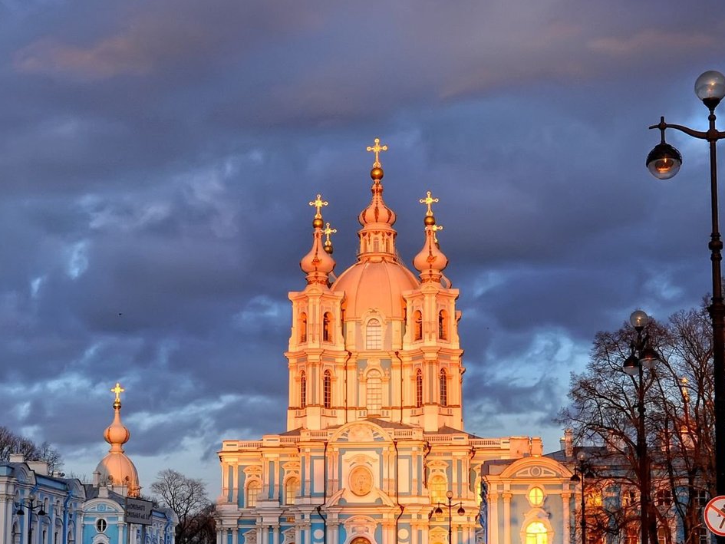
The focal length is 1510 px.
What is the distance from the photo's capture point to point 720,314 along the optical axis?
24.4 meters

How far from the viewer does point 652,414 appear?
54665 mm

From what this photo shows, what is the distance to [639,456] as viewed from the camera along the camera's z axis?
139 ft

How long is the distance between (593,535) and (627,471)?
685 centimetres

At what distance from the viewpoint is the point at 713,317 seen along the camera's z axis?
24.3m

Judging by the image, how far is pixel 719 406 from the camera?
77.7 feet

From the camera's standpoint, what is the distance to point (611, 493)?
7913 cm

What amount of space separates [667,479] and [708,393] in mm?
10949

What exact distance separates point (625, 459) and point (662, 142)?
126ft

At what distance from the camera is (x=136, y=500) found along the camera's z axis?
31085 mm

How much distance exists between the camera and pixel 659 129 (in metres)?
25.7

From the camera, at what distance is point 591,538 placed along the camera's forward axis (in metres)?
61.7

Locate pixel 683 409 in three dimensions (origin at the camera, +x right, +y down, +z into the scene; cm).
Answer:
(1148, 490, 5369)

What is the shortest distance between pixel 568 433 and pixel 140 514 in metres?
47.6

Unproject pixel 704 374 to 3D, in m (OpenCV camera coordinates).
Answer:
(11.65, 3.50, 51.19)

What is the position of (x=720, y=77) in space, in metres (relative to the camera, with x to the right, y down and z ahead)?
(5.78, -3.14, 24.37)
